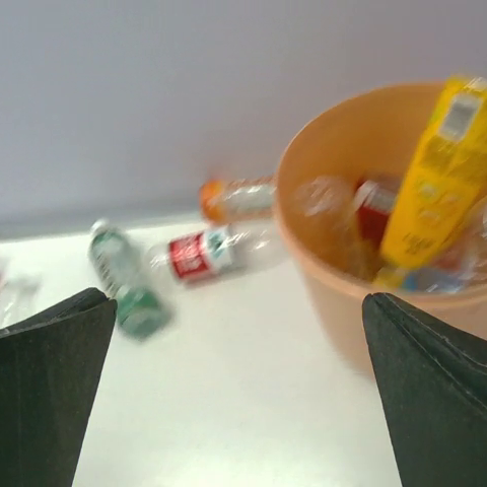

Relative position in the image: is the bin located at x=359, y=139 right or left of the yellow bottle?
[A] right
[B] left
B
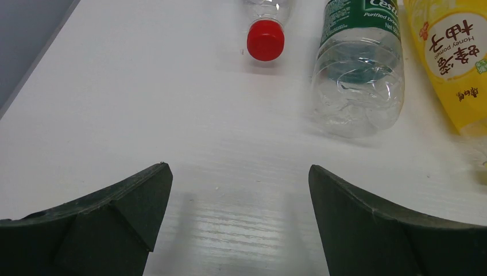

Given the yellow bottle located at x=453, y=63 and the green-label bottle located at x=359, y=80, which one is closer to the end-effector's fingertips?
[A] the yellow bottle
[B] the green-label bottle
B
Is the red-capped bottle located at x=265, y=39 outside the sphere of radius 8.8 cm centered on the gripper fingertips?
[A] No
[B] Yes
B
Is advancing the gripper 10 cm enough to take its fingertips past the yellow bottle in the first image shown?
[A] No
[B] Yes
A
